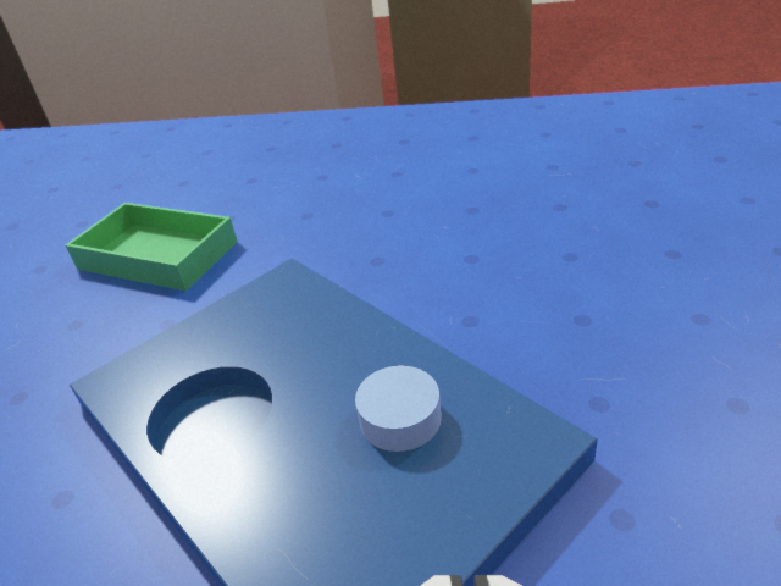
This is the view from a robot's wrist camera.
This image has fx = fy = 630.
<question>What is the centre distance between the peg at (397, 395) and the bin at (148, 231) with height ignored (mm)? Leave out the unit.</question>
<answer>209</answer>
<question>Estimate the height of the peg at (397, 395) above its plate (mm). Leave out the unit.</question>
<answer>13</answer>
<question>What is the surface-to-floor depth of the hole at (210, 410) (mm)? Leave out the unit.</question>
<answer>11</answer>
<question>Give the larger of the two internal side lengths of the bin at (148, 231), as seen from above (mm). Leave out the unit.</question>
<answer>77</answer>
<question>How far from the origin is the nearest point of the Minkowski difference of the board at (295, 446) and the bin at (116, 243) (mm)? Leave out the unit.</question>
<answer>38</answer>
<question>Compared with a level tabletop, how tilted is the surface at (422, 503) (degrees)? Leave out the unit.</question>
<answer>0</answer>
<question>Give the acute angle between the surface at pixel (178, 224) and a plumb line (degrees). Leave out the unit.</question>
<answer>0</answer>
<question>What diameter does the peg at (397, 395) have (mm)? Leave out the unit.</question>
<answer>31</answer>
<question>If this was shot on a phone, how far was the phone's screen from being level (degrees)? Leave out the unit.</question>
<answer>53</answer>
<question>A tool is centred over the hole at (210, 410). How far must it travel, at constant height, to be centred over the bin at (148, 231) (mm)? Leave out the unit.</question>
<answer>156</answer>
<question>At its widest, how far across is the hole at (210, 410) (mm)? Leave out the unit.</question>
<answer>50</answer>
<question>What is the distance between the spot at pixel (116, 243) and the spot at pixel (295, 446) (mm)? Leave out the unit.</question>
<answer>222</answer>
